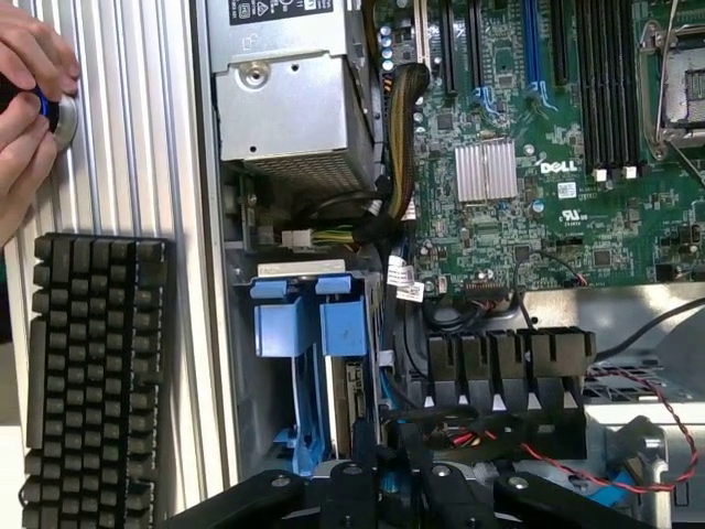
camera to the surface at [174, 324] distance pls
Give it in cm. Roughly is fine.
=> 38
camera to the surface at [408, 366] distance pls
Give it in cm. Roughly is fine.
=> 33
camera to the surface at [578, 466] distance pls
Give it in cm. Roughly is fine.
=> 25
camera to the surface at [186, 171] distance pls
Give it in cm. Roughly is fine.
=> 38
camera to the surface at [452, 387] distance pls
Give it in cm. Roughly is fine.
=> 26
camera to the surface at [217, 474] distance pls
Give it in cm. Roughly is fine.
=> 39
